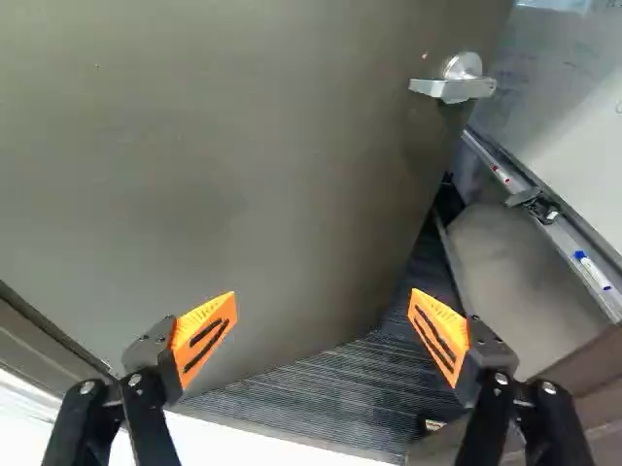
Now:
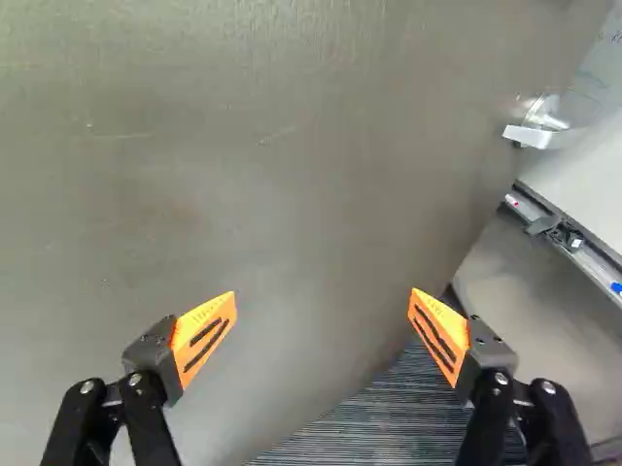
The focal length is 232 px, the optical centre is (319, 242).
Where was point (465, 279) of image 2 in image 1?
[466, 262]
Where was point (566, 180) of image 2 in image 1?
[554, 154]
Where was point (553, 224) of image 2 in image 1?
[532, 196]
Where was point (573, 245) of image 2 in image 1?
[549, 217]
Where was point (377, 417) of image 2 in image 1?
[352, 368]
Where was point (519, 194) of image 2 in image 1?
[514, 171]
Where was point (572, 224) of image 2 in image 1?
[551, 196]
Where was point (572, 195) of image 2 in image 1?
[559, 169]
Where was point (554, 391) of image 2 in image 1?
on the gripper
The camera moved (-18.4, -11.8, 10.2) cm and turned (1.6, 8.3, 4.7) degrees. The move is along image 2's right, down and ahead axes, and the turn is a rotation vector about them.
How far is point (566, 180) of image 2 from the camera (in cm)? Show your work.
Same point in image 1: (554, 154)
Lens distortion: too large to triangulate
Depth: about 74.1 cm
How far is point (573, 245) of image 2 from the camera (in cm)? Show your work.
Same point in image 1: (549, 217)
Lens distortion: too large to triangulate
Depth: about 67.9 cm
